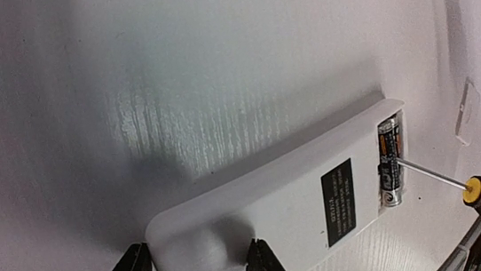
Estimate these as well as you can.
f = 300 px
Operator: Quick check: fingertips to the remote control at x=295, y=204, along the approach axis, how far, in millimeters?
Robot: about 12 mm
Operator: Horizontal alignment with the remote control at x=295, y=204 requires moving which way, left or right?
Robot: right
